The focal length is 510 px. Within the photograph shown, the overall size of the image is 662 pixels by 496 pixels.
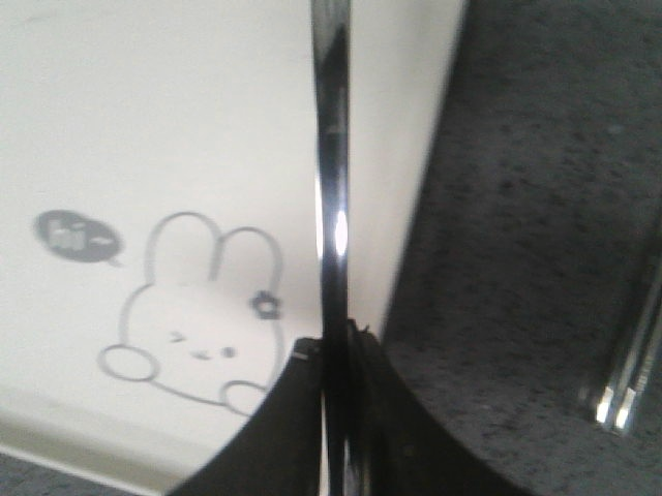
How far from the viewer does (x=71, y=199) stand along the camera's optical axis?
18.5cm

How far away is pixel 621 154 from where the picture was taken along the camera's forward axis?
0.582ft

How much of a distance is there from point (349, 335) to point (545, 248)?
103mm

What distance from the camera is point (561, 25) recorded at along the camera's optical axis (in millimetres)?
173

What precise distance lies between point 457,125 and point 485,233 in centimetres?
3.9

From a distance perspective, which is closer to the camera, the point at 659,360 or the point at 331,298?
the point at 331,298

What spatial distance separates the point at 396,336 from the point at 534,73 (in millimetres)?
104

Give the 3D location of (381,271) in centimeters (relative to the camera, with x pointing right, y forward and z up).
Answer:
(1.9, 17.8, -1.2)

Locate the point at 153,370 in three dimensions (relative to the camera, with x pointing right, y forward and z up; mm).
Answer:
(-66, 193, -51)

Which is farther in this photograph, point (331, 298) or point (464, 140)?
point (464, 140)

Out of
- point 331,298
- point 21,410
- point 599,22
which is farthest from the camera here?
point 21,410

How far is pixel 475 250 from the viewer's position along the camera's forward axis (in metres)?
0.184

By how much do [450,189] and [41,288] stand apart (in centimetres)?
15.4

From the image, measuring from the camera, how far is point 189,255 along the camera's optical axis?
0.186 metres

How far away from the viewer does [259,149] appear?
0.591 ft

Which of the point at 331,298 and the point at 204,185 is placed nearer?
the point at 331,298

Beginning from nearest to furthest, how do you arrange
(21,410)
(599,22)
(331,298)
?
(331,298)
(599,22)
(21,410)

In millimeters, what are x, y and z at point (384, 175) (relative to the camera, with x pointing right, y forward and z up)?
(20, 180, 21)

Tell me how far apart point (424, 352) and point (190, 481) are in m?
0.136

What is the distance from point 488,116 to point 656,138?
0.057m

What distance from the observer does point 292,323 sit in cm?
18.8

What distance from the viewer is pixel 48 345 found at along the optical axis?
7.61 inches

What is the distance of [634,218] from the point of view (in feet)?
0.591
